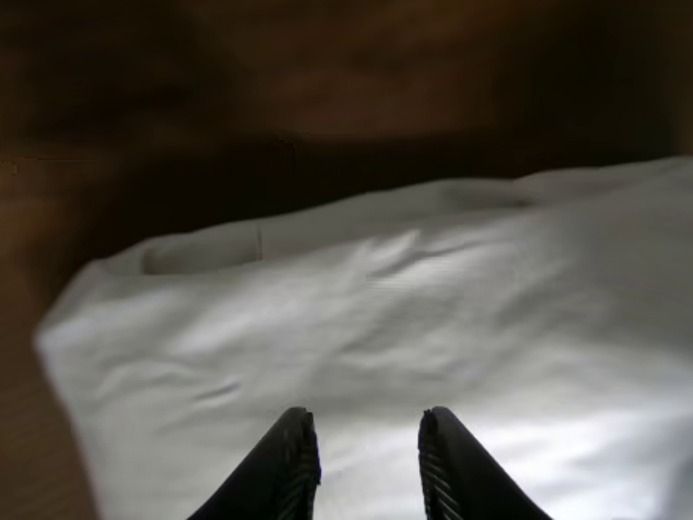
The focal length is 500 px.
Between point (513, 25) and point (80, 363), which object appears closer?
point (80, 363)

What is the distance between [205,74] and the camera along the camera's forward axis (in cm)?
15.3

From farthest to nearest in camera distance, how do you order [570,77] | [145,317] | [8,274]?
1. [570,77]
2. [8,274]
3. [145,317]

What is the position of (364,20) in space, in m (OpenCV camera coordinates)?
(0.006, -0.076, 0.158)

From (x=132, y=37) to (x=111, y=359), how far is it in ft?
0.300

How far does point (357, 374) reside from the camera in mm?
139

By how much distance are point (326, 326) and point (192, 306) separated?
0.036 metres

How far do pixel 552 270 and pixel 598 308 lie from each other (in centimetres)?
1.7

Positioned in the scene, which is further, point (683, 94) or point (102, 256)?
point (683, 94)

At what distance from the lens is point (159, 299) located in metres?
0.133

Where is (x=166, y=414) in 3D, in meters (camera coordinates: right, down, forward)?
(-0.048, 0.041, 0.136)

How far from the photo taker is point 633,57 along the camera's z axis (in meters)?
0.179

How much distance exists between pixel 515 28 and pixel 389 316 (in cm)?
11.0

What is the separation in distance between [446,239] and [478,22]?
80 millimetres

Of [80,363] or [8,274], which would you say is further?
[8,274]

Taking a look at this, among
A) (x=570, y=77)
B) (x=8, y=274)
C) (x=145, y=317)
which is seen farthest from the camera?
(x=570, y=77)

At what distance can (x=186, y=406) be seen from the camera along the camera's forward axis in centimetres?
13.6

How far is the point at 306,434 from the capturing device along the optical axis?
0.284 ft

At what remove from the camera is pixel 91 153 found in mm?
152

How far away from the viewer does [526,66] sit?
0.172 meters

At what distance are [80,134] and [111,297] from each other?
0.172 ft

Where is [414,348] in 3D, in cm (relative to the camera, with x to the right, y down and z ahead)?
(1.9, 2.5, 13.9)

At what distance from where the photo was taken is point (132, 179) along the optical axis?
15.6 centimetres
